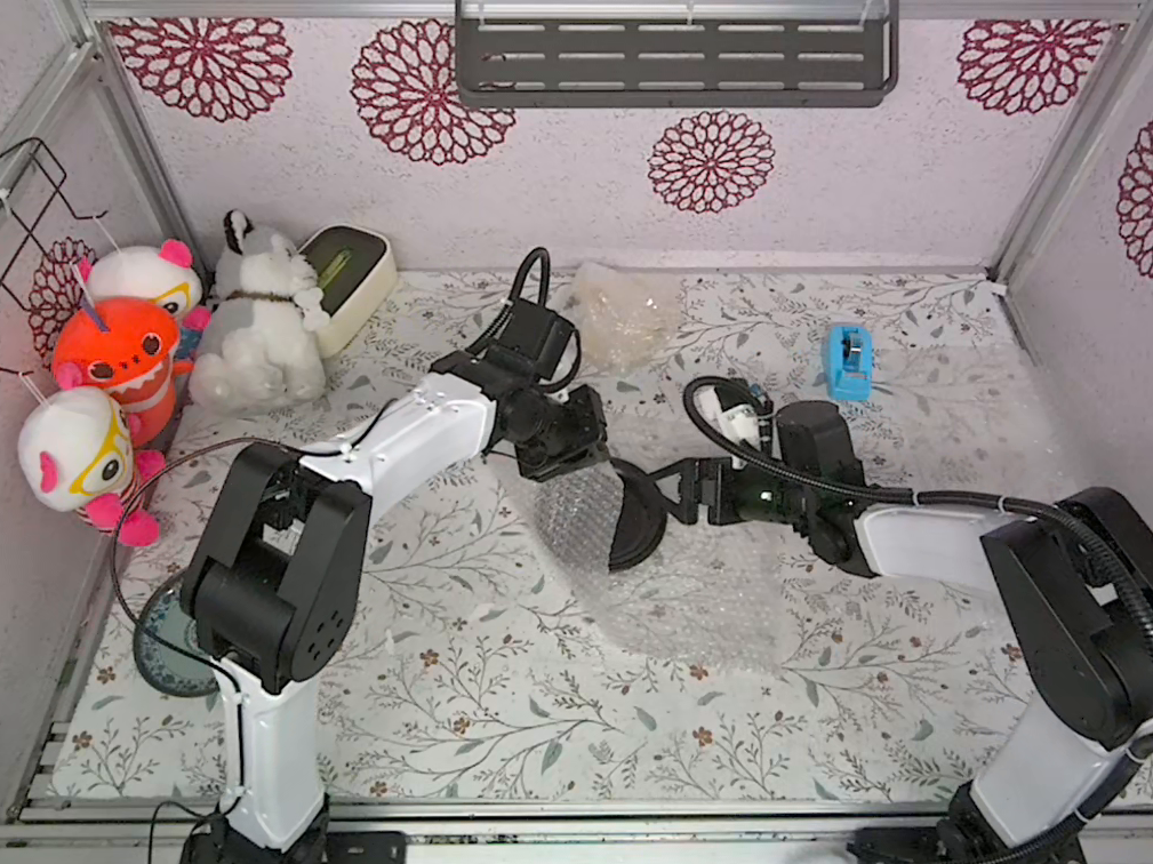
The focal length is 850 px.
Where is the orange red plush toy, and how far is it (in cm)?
(121, 349), 90.7 cm
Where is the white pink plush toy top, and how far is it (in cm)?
(166, 273), 96.0 cm
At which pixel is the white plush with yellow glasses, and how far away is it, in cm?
(77, 445), 81.9 cm
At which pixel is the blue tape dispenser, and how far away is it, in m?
(851, 352), 1.105 m
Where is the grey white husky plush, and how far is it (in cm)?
(262, 349), 100.3 cm
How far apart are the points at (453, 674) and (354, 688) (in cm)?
10.0
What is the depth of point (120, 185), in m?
1.092
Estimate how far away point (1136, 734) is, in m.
0.496
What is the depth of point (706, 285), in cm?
123.5
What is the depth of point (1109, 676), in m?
0.475
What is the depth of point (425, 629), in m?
0.909
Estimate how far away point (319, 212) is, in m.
1.197
